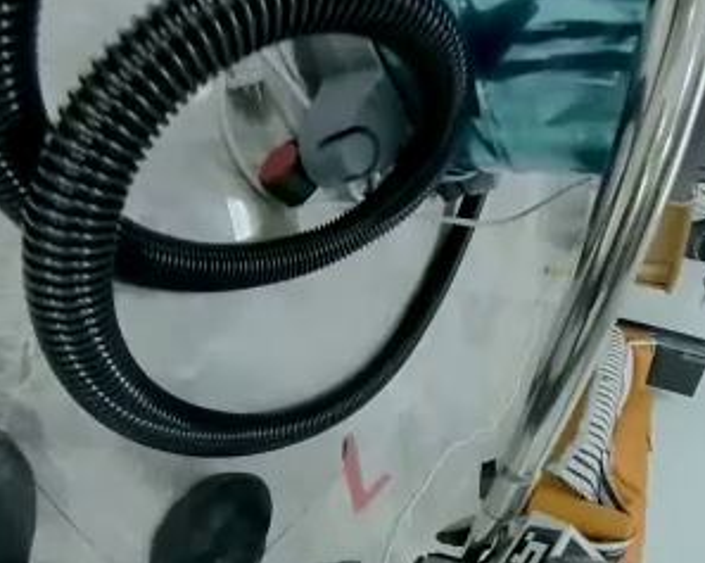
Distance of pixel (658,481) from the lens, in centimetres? 136.5
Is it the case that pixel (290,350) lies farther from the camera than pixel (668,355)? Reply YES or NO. NO.
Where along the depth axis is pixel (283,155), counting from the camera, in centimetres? 31.3
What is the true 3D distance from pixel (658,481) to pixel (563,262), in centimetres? 147.9
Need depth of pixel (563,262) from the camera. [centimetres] 144.9
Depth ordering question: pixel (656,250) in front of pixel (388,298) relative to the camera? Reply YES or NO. NO.
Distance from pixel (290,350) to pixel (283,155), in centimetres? 17.7
